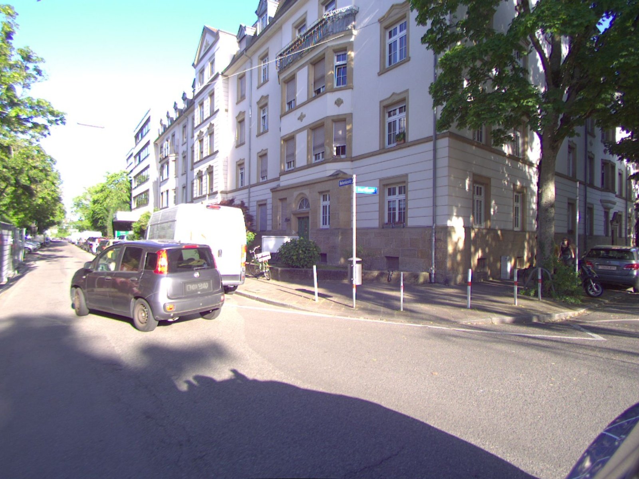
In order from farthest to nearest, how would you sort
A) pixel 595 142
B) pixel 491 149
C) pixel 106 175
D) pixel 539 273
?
pixel 106 175 > pixel 595 142 > pixel 491 149 > pixel 539 273

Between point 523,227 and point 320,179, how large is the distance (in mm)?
9531

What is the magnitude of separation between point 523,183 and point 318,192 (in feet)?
30.3

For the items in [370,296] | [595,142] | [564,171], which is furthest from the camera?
[595,142]

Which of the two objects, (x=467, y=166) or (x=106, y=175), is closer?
(x=467, y=166)

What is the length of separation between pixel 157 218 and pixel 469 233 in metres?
10.8

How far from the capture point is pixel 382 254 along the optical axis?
16424 mm

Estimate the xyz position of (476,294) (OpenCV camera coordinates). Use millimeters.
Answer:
(4359, 1488, 11388)

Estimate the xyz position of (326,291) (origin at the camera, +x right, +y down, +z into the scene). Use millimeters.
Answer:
(182, 1457, 11491)

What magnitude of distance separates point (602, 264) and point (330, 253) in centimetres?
1005

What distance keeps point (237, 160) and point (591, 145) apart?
23.2 m

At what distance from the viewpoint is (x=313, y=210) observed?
19.5 metres

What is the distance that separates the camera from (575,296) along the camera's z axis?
11.5 m

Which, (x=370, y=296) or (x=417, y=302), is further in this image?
(x=370, y=296)

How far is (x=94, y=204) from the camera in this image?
6653 centimetres

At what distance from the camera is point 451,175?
1390cm

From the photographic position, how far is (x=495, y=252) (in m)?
16.2

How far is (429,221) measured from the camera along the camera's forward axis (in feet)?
47.7

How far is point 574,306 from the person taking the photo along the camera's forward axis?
10.3 m

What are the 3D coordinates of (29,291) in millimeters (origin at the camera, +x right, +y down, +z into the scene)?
(-8423, 1475, 11046)

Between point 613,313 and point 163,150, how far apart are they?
45.2 meters

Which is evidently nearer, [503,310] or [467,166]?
[503,310]

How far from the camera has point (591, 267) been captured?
1225 centimetres
